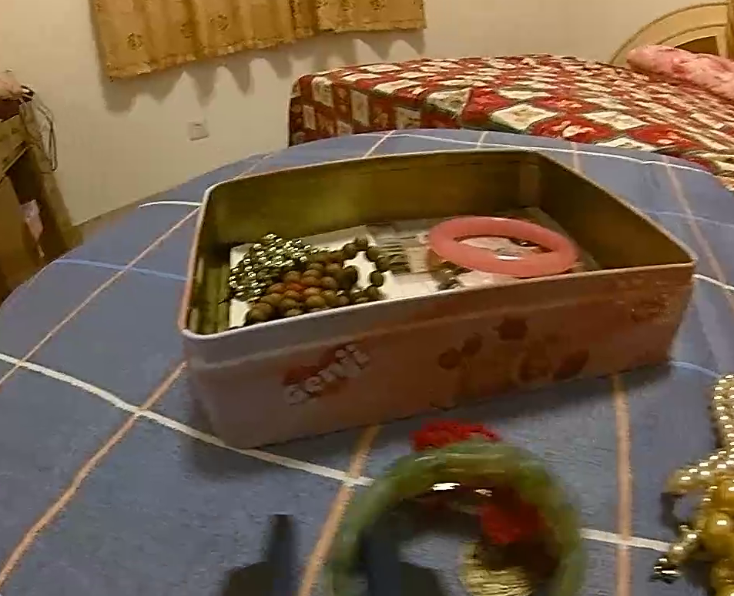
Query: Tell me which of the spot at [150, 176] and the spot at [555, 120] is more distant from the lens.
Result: the spot at [150, 176]
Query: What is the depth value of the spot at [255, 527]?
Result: 0.124 metres
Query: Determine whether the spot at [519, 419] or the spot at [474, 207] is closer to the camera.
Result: the spot at [519, 419]
